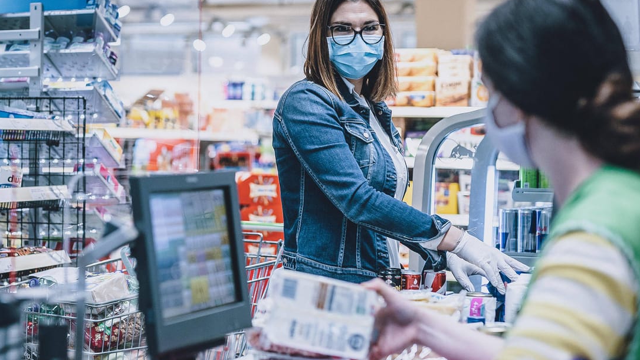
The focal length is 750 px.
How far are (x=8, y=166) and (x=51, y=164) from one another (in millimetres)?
342

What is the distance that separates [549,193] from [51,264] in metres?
2.28

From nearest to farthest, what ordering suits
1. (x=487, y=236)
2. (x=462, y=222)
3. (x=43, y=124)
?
(x=487, y=236), (x=43, y=124), (x=462, y=222)

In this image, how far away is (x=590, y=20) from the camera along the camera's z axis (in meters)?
0.99

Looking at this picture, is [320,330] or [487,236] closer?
[320,330]

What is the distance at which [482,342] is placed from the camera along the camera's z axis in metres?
1.28

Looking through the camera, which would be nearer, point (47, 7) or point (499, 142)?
point (499, 142)

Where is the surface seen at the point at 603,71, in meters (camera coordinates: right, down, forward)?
(0.37, -0.14, 0.99)

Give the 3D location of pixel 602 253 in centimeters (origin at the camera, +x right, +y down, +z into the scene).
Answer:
(32, 8, 87)

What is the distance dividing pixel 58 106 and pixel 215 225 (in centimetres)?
284

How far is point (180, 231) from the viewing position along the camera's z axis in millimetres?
1284

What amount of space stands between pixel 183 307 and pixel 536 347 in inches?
25.2

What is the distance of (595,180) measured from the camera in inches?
38.1

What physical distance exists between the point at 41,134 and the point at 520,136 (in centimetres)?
301

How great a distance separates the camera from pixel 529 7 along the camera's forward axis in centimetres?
102

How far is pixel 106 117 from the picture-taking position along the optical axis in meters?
4.11

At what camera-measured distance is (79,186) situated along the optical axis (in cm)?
386

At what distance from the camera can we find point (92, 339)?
2049 millimetres

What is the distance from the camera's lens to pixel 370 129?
2.45m

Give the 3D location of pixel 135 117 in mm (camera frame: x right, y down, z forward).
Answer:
(-1871, -631, 7522)

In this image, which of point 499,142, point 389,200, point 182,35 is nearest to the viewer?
point 499,142

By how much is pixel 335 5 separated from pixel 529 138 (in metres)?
1.49

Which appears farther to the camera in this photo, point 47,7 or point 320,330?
point 47,7
